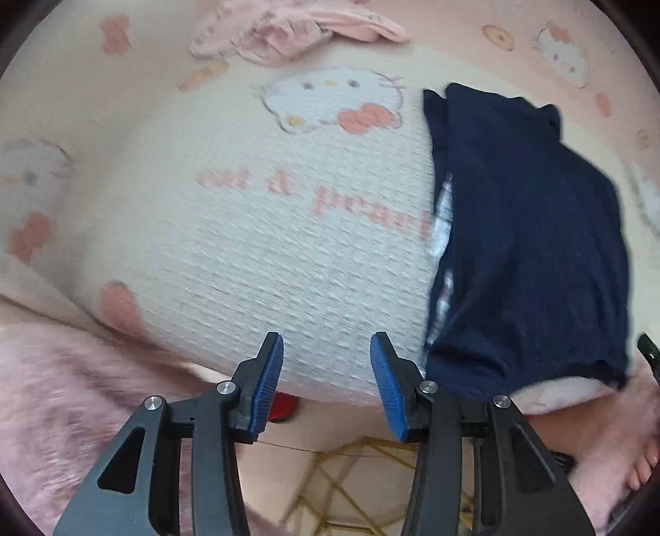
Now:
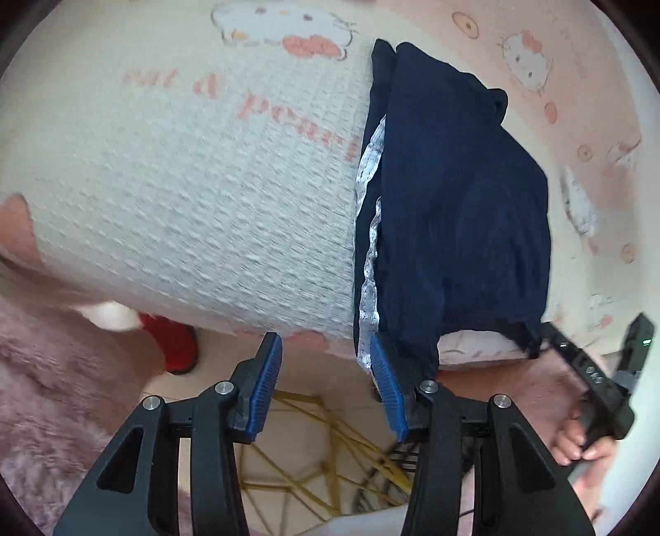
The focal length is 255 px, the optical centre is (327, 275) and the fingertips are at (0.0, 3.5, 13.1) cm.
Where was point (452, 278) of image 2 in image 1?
[526, 327]
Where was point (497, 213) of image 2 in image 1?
[569, 243]
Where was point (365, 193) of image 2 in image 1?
[438, 267]
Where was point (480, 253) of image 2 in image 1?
[555, 294]
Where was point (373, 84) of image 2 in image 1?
[433, 145]
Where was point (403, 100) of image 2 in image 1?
[461, 149]
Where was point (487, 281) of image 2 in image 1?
[564, 322]
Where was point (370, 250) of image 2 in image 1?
[439, 321]
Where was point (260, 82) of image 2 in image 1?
[326, 172]
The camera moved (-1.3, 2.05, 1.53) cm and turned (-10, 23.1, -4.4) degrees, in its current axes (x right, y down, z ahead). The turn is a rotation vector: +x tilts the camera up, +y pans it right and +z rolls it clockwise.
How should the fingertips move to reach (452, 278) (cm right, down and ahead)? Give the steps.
Match in image 1: (526, 327)
Lens distortion: too large to triangulate
Depth ≈ 14.4 cm
Right of the camera ≈ 7.7 cm
Down from the camera ≈ 0.1 cm
From the fingertips = (right, down, depth) − fingertips = (7.7, 0.1, 14.4) − (0.0, 3.5, 13.1) = (7.7, -3.4, 1.3) cm
Would the fingertips close on that exact spot? no
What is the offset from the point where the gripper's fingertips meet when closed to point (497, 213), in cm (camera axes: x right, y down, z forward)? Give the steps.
Match in image 1: (569, 243)
Lens distortion: too large to triangulate
Depth ≈ 16.6 cm
Right of the camera ≈ 13.6 cm
Down from the camera ≈ -5.0 cm
From the fingertips = (right, down, depth) − fingertips = (13.6, -5.0, 16.6) − (0.0, 3.5, 13.1) = (13.6, -8.5, 3.5) cm
Would the fingertips close on that exact spot? no
